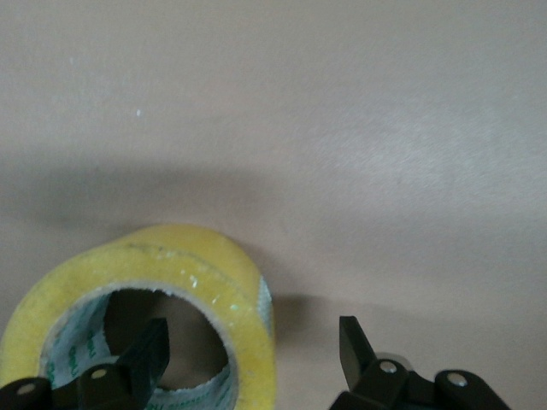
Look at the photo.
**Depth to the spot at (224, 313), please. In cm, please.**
11.8

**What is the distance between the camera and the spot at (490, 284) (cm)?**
17.0

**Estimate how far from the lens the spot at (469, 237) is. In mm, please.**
167

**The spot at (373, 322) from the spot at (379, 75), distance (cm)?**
12.4

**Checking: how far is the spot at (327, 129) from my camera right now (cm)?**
16.0

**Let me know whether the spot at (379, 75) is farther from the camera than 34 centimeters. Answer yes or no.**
No

